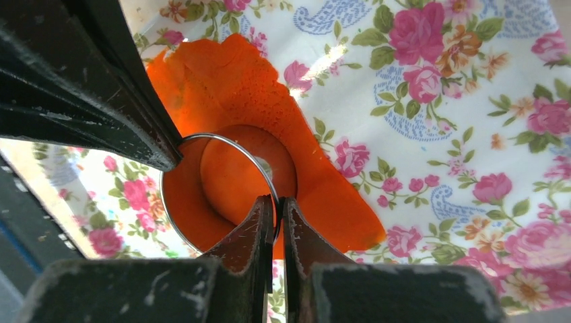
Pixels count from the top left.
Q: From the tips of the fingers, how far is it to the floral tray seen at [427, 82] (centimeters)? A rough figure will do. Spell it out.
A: Nine centimetres
